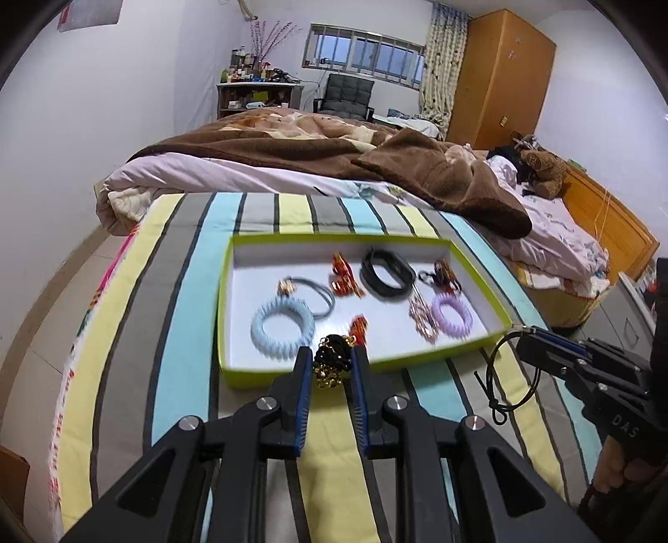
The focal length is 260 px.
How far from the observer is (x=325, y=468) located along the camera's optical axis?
0.141 m

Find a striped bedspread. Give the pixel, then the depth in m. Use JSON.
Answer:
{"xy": [175, 318], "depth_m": 0.201}

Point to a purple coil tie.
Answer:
[452, 315]

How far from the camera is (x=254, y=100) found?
1908 mm

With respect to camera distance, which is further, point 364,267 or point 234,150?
point 234,150

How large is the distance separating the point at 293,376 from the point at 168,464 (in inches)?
2.35

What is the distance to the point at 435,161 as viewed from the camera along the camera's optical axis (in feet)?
2.119

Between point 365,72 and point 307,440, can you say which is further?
point 365,72

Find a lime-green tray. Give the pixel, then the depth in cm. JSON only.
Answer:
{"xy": [398, 360], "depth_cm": 18.1}

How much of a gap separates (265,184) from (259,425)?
538 mm

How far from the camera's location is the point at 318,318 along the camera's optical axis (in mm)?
228

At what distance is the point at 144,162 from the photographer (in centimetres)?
45.6

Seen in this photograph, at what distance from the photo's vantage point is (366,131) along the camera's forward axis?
0.923 metres

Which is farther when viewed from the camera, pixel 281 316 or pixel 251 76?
pixel 251 76

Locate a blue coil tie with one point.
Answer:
[282,328]

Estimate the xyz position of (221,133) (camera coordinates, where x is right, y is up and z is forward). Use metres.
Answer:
(-0.319, 0.457, 0.613)

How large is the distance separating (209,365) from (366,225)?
27.5 centimetres

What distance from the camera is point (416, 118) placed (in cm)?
201.3

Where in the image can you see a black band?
(386, 272)

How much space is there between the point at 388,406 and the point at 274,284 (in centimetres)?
19.3

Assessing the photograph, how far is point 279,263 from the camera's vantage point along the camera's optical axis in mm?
272

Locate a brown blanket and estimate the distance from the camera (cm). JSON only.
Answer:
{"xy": [418, 167], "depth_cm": 64.9}

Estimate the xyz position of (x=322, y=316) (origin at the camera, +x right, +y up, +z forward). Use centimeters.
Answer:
(-0.7, -2.6, 22.9)
